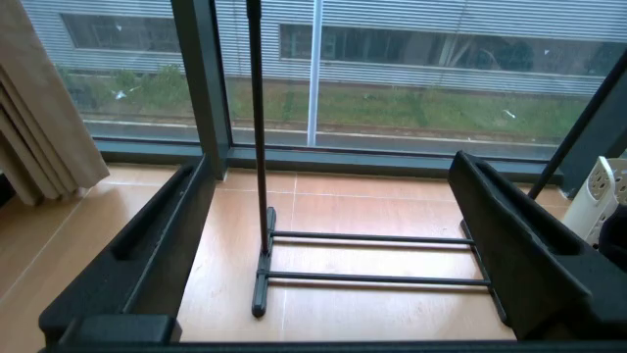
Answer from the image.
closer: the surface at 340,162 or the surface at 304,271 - the surface at 304,271
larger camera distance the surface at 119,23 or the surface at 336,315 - the surface at 119,23
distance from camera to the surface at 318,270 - 104.1 cm
